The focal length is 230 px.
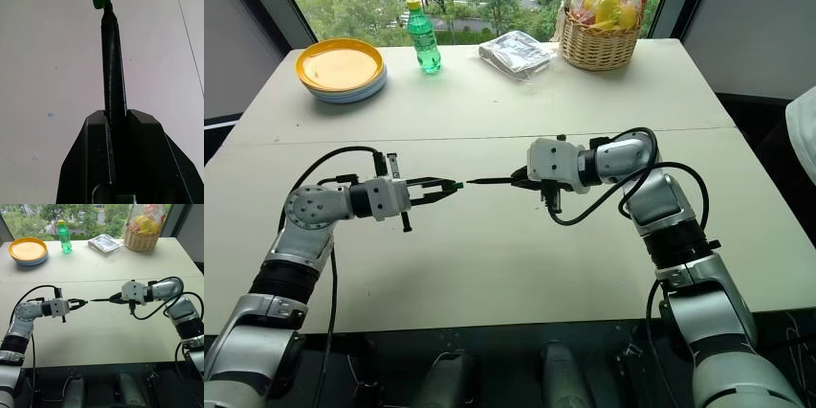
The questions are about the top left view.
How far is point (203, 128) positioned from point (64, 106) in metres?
0.18

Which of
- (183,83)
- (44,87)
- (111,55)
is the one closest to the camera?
(111,55)

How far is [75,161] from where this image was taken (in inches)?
2.55

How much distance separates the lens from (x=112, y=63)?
0.10 metres

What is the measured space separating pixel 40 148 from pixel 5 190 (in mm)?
40

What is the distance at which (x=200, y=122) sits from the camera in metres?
0.29

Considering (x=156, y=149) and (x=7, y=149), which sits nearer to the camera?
(x=156, y=149)

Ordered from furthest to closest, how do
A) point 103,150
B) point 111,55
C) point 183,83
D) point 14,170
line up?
point 183,83 > point 14,170 > point 111,55 > point 103,150

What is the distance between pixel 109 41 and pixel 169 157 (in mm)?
58

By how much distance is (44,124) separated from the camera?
0.19 metres

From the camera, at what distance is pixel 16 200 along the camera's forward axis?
15.2 cm

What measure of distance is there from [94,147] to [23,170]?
11.9 cm

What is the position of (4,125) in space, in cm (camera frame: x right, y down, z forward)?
(-7.7, 1.9, 17.1)

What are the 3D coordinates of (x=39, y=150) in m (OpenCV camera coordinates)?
(-0.051, 0.039, 0.176)

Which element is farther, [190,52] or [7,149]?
[190,52]

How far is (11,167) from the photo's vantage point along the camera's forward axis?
6.31 inches

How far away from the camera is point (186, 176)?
0.06m

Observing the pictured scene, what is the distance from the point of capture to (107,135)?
7.2cm

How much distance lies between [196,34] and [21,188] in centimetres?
35.5

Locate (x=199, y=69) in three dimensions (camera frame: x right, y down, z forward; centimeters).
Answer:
(14.3, -4.8, 34.3)

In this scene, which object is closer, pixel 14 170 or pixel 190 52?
pixel 14 170

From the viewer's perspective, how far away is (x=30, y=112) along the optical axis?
0.19 metres

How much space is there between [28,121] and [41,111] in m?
0.01
